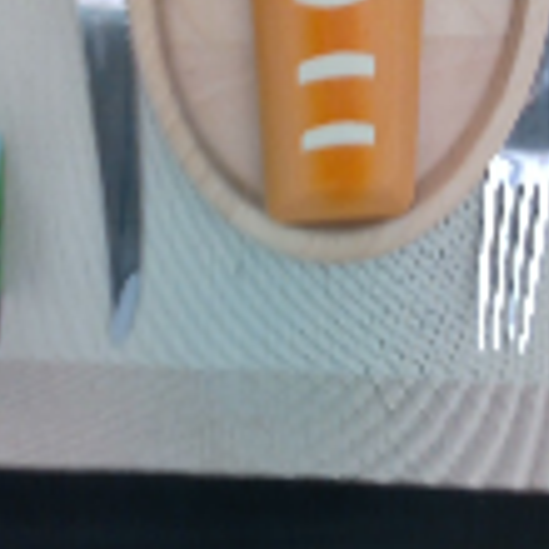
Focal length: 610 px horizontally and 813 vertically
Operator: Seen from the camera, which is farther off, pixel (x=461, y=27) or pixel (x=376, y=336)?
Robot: pixel (x=376, y=336)
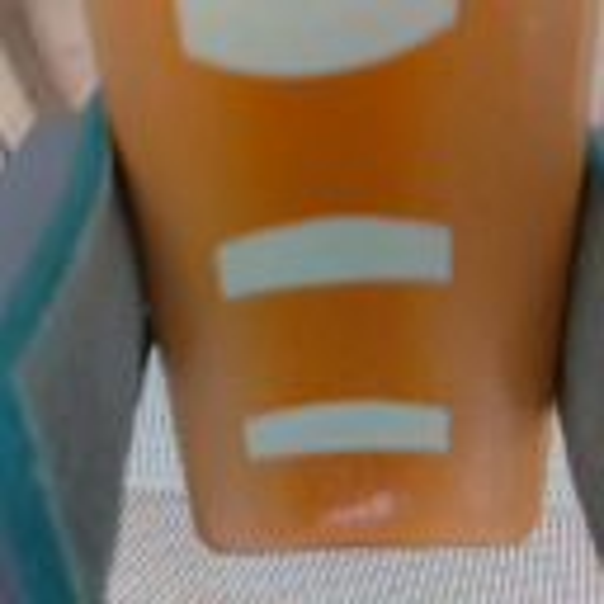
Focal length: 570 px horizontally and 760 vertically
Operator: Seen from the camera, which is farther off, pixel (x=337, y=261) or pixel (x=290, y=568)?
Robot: pixel (x=290, y=568)
